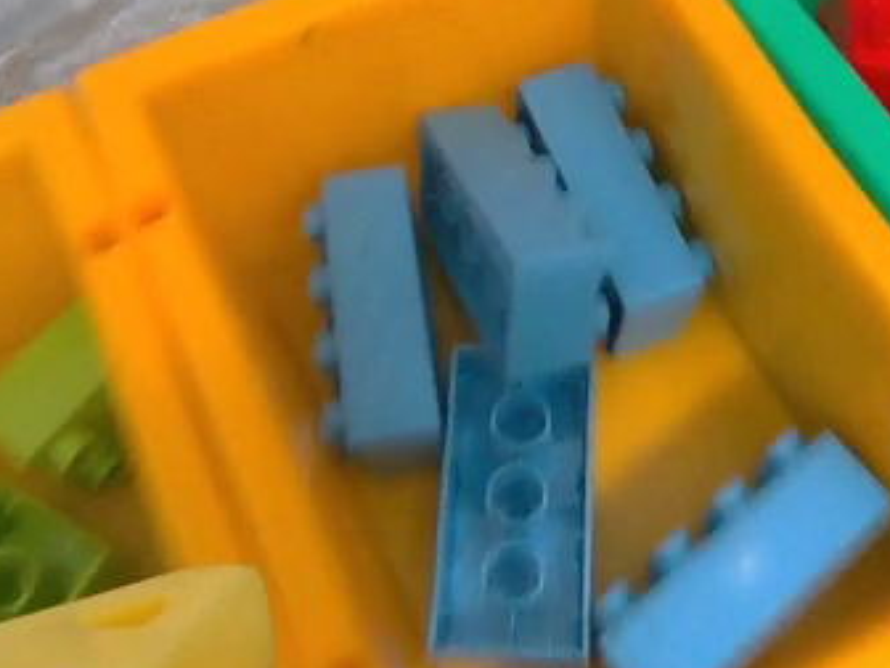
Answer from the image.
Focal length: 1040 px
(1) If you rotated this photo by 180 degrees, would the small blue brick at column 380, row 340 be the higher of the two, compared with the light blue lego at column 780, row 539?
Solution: no
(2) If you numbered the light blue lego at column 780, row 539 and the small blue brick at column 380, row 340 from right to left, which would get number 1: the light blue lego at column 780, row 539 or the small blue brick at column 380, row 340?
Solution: the light blue lego
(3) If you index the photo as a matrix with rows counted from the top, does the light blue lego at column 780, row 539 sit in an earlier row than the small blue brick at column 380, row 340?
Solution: no
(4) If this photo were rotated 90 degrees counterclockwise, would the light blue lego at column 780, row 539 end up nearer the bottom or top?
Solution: top
